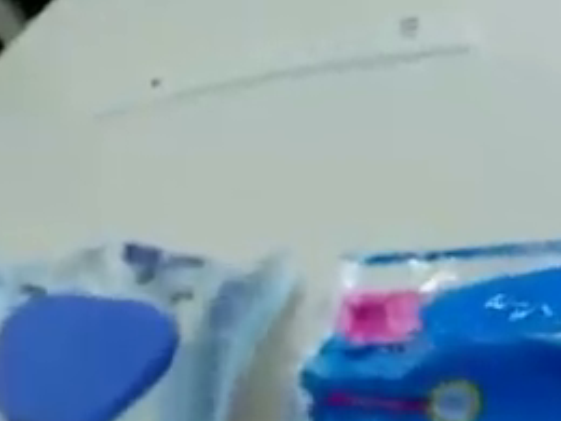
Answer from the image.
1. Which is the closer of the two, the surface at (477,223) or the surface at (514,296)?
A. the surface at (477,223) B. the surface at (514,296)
B
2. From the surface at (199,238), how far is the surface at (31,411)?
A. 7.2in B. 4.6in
B
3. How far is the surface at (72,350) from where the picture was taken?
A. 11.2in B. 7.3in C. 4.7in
B
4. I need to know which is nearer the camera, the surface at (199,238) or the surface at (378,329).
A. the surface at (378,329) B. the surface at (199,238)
A
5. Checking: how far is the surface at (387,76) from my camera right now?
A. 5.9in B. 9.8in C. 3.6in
B
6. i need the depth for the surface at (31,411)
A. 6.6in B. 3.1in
A
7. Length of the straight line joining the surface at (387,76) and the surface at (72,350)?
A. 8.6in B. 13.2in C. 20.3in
A
